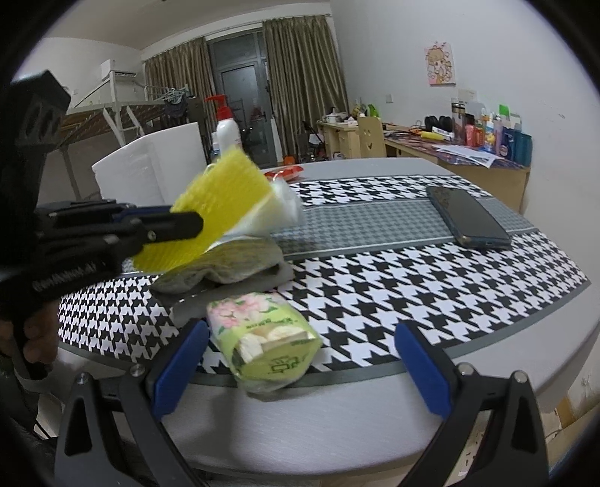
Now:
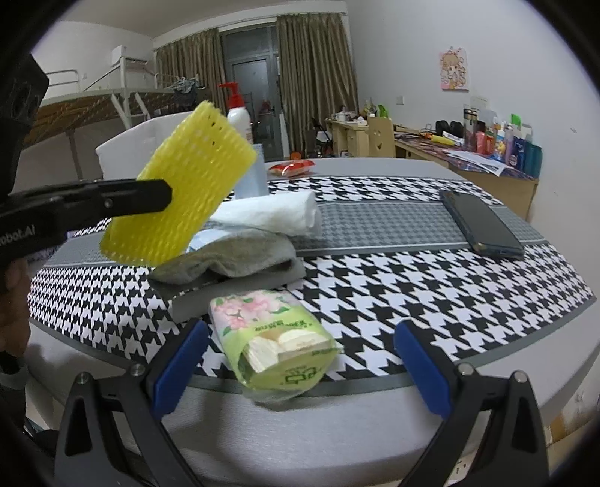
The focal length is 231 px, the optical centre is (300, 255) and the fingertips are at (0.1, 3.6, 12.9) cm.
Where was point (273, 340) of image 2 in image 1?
[263, 336]
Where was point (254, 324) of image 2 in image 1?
[245, 323]
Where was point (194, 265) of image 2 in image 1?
[191, 275]
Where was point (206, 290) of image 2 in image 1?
[204, 296]
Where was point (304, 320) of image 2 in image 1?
[290, 317]
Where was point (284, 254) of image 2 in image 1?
[272, 259]
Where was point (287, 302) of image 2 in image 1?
[275, 302]
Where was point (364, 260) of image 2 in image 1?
[350, 260]
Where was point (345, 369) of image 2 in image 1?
[331, 361]
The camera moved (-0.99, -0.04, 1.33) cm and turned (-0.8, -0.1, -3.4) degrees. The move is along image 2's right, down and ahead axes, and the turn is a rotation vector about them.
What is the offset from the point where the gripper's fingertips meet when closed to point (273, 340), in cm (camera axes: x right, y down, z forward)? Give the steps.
Match in image 1: (263, 336)
Lens distortion: too large to triangulate
Depth: about 10.7 cm
Right of the camera: about -1.3 cm
Down from the camera: about 4.2 cm
From the fingertips = (right, down, depth) - fingertips = (-1.3, 4.2, 10.7) - (0.1, 3.6, 12.9) = (-1.4, 0.6, -2.2) cm
Would closing now pinch that exact spot? yes
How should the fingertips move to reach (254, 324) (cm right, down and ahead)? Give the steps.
Match in image 1: (245, 323)
Lens distortion: too large to triangulate
Depth: about 11.5 cm
Right of the camera: about -2.4 cm
Down from the camera: about 3.6 cm
From the fingertips = (right, down, depth) - fingertips = (-2.4, 3.6, 11.5) - (0.1, 3.6, 12.9) = (-2.5, 0.0, -1.4) cm
Would closing now pinch that exact spot? maybe
